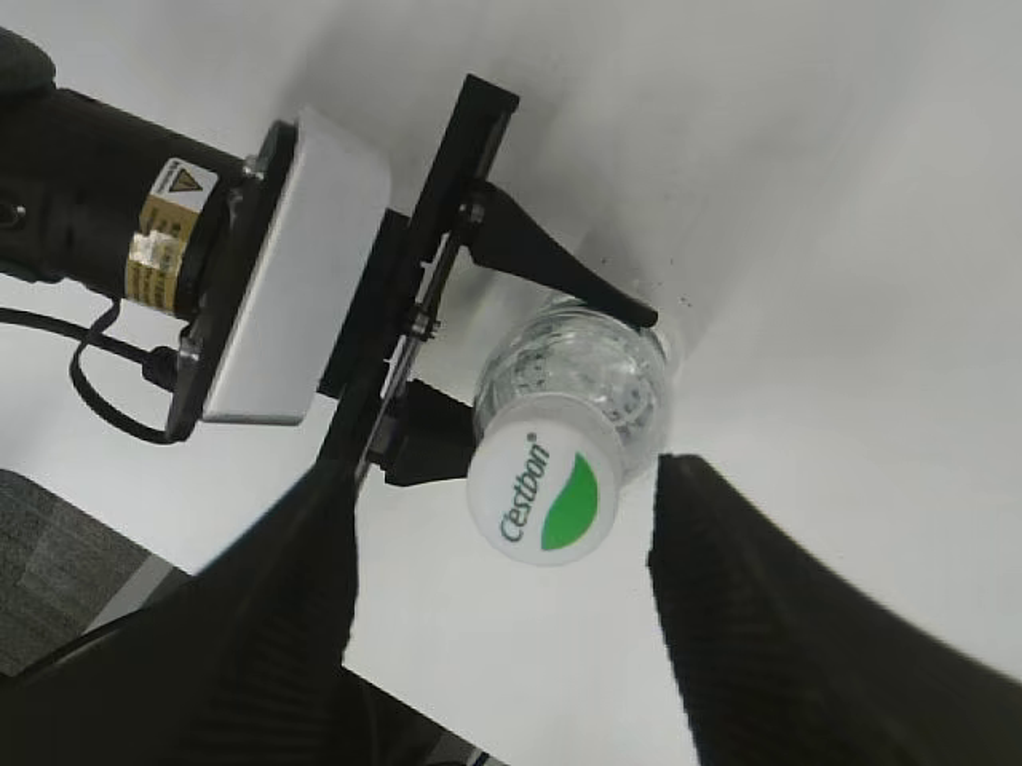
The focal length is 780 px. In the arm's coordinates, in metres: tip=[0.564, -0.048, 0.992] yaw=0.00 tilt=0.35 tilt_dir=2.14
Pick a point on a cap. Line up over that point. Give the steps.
Cap: pixel (543, 493)
Spot straight below the gripper: (540, 454)
Gap right in the picture ≈ 0.001 m
Gap up in the picture ≈ -0.008 m
Picture right, in the arm's axes = (cos(yaw), sin(yaw)) = (cos(0.00), sin(0.00)) = (1.000, 0.000)
Picture up, in the arm's axes = (-sin(yaw), cos(yaw)) = (0.000, 1.000)
Move = gap right * picture right + gap up * picture up = 0.001 * (1.000, 0.000) + (-0.008) * (0.000, 1.000) = (0.001, -0.008) m
Goal = tip + move = (0.564, -0.048) + (0.001, -0.008) = (0.565, -0.056) m
Length of the move = sqrt(0.001^2 + (-0.008)^2) = 0.008 m
Lined up before moving (within 0.02 m)? 0.008 < 0.02, so yes
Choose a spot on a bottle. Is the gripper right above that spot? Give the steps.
Bottle: pixel (583, 375)
Spot straight below the gripper: (540, 454)
Gap right in the picture ≈ 0.004 m
Gap up in the picture ≈ 0.006 m
Picture right, in the arm's axes = (cos(yaw), sin(yaw)) = (cos(0.00), sin(0.00)) = (1.000, 0.000)
Picture up, in the arm's axes = (-sin(yaw), cos(yaw)) = (0.000, 1.000)
Move = gap right * picture right + gap up * picture up = 0.004 * (1.000, 0.000) + 0.006 * (0.000, 1.000) = (0.004, 0.006) m
Goal = tip + move = (0.564, -0.048) + (0.004, 0.006) = (0.568, -0.042) m
Length of the move = sqrt(0.004^2 + 0.006^2) = 0.007 m
Lined up (within 0.02 m)? 0.007 < 0.02, so yes
